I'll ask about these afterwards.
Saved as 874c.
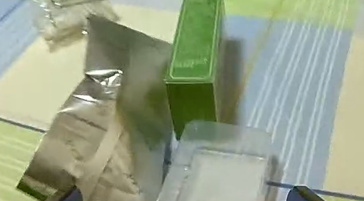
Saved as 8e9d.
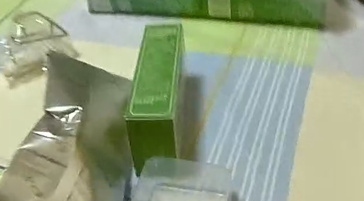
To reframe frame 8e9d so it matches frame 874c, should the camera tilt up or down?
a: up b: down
b

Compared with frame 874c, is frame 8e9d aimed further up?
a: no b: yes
b

